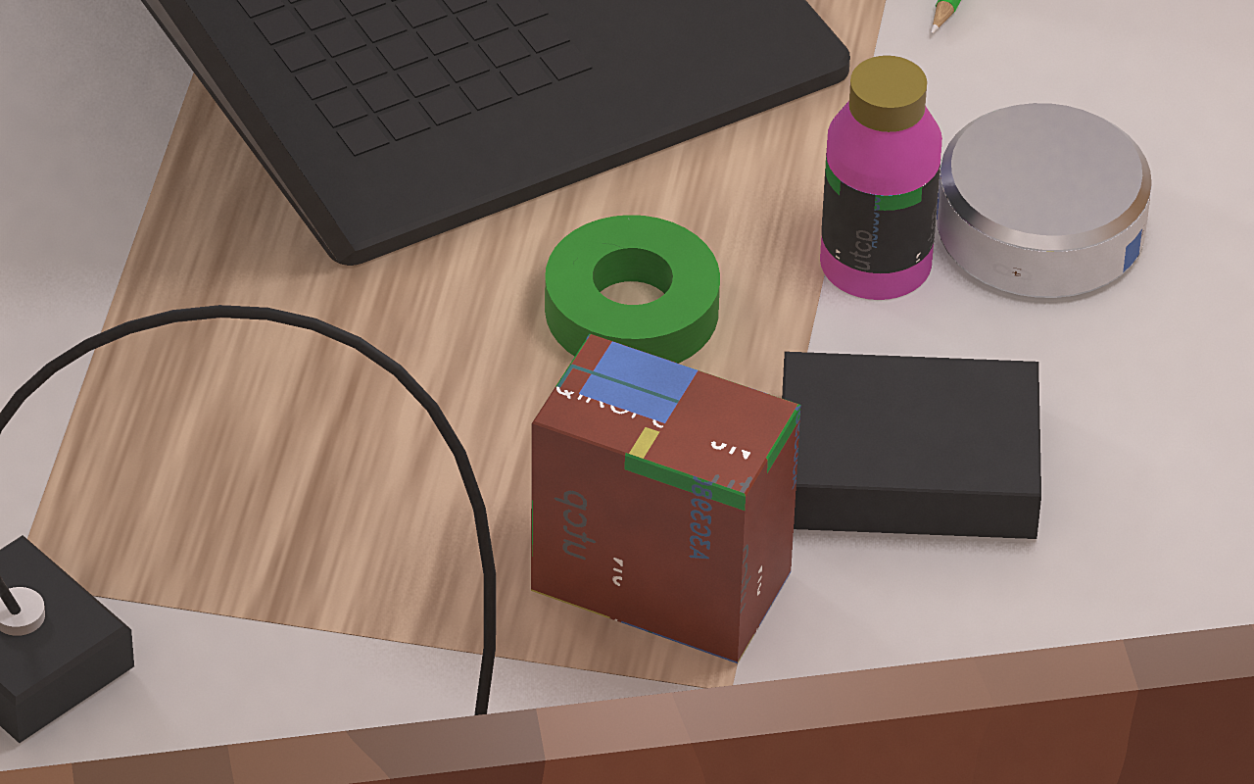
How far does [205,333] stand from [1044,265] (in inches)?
13.19

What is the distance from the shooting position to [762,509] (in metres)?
1.904

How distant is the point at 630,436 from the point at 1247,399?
28.6 cm

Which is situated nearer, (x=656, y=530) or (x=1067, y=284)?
(x=656, y=530)

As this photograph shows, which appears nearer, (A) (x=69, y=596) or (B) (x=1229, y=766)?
(B) (x=1229, y=766)

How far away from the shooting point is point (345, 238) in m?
2.069

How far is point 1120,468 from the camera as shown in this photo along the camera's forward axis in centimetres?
201.6

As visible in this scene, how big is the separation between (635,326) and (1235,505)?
245 millimetres

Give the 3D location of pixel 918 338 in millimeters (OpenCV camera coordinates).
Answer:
(116, -21, 2064)

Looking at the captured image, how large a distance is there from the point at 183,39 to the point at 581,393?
0.217 m

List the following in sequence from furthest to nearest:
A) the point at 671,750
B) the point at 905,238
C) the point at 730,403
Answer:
1. the point at 905,238
2. the point at 730,403
3. the point at 671,750

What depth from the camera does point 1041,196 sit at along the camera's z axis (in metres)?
2.071

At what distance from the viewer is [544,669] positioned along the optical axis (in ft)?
6.367

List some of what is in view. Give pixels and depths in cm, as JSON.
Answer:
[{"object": "can", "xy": [1043, 200], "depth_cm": 206.9}, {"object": "bottle", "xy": [881, 183], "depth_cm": 203.1}]

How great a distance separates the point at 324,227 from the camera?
81.06 inches

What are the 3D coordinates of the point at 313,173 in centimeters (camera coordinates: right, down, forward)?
(-12.8, -8.9, 210.5)

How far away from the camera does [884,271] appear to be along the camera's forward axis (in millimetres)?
2066

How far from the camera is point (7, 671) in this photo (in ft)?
6.240
